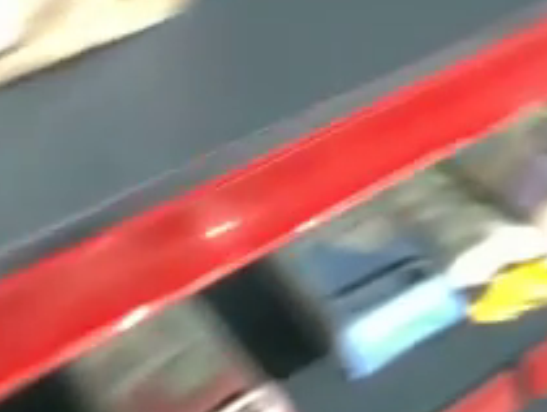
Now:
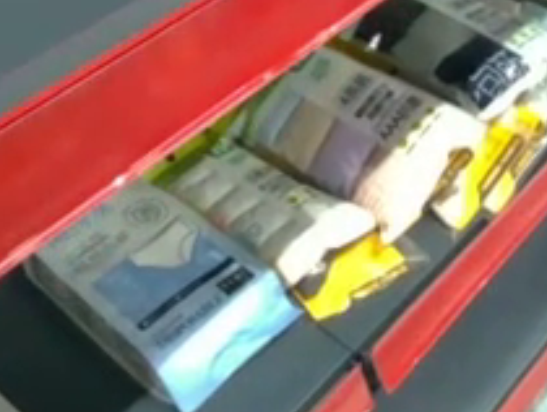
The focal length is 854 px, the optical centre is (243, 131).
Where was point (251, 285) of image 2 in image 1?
[431, 280]
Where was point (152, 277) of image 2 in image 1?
[349, 258]
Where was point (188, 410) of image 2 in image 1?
[362, 374]
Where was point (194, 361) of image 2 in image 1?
[375, 332]
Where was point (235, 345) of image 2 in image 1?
[409, 327]
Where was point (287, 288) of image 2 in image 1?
[460, 289]
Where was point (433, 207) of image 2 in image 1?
out of view
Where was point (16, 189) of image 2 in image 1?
[341, 170]
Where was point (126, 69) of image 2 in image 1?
[421, 100]
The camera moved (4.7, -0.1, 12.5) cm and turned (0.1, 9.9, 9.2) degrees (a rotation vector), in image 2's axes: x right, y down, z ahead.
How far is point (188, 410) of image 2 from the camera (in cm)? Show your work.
In image 1: (362, 374)
Lens distortion: small
Without the rotation = (362, 374) rotated by (-0.1, -9.9, -9.2) degrees = (251, 362)
Disparity in x = 251 − 188 = 63 px
Pixels from centre = 251 − 243 = 8 px
Depth = (focal length × move right − pixels from centre × move ahead) ÷ disparity = (854 × 4.7 − 8 × 12.5) ÷ 63 = (4013.8 − 100) ÷ 63 = 3913.8 ÷ 63 = 62.1 cm
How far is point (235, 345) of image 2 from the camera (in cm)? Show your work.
In image 1: (409, 327)
Lens distortion: small
Without the rotation = (409, 327) rotated by (-0.1, -9.9, -9.2) degrees = (289, 308)
Disparity in x = 289 − 235 = 54 px
Pixels from centre = 289 − 243 = 46 px
Depth = (focal length × move right − pixels from centre × move ahead) ÷ disparity = (854 × 4.7 − 46 × 12.5) ÷ 54 = (4013.8 − 575) ÷ 54 = 3438.8 ÷ 54 = 63.7 cm
